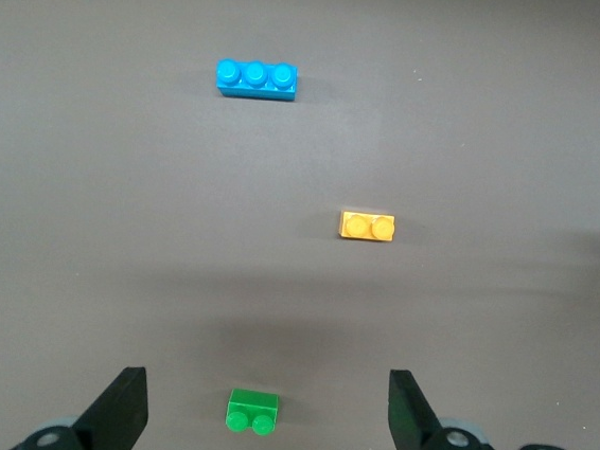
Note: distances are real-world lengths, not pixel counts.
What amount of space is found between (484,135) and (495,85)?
6.5 cm

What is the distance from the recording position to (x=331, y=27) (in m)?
0.518

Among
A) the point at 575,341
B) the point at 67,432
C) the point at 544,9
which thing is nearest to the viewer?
the point at 67,432

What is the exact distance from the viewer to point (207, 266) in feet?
1.766

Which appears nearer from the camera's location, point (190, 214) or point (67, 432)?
point (67, 432)

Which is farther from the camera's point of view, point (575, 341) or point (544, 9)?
point (575, 341)

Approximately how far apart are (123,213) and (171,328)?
164 mm

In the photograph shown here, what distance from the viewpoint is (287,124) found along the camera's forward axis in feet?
1.729

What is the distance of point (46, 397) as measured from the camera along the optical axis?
1.792 feet

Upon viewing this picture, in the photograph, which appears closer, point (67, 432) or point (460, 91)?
point (67, 432)

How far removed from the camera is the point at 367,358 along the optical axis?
0.556m

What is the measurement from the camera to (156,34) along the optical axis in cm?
51.1

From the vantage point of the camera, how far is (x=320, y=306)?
54.8 centimetres

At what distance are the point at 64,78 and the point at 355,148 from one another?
381mm

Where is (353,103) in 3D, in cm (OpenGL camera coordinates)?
(6.9, 15.7, -52.7)

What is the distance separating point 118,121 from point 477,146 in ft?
1.527

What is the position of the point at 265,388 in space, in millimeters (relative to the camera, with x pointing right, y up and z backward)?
(-47, -221, -555)

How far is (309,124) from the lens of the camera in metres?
0.528

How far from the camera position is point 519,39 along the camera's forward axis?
0.528 metres

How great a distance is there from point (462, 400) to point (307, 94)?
465 mm

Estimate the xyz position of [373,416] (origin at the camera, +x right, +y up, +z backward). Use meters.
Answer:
(0.101, -0.264, -0.564)

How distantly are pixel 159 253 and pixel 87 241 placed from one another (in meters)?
0.095

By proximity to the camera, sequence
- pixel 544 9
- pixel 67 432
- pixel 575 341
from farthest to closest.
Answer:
1. pixel 575 341
2. pixel 544 9
3. pixel 67 432
